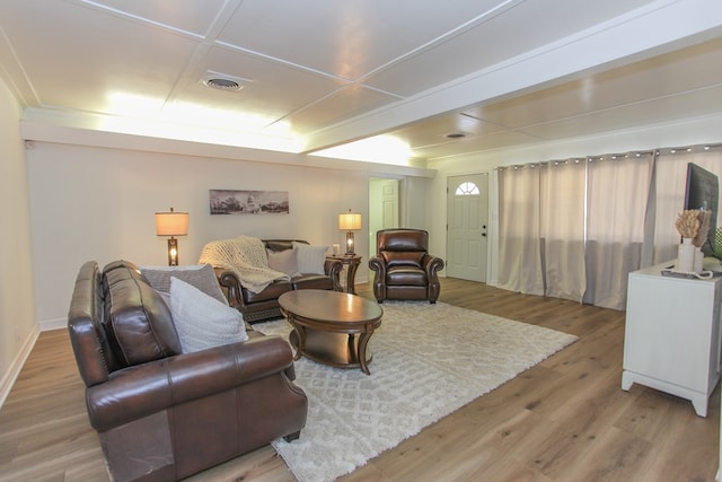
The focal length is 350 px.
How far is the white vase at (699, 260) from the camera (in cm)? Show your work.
Edge pixels: (699, 247), (698, 273)
Real size ~ 17.6 cm
Apparent size = sqrt((699 - 698)**2 + (273 - 247)**2) = 26 px
Distance = focal length * real size / apparent size = 350 * 17.6 / 26 = 236.9 cm
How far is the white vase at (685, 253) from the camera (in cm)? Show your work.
Edge pixels: (686, 238), (684, 273)
Real size ~ 24.1 cm
Apparent size = sqrt((686 - 684)**2 + (273 - 238)**2) = 35 px
Distance = focal length * real size / apparent size = 350 * 24.1 / 35 = 241.0 cm
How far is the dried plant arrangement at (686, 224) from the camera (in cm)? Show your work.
Edge pixels: (688, 209), (688, 238)
Real size ~ 20.1 cm
Apparent size = 238 - 209 = 29 px
Distance = focal length * real size / apparent size = 350 * 20.1 / 29 = 242.6 cm
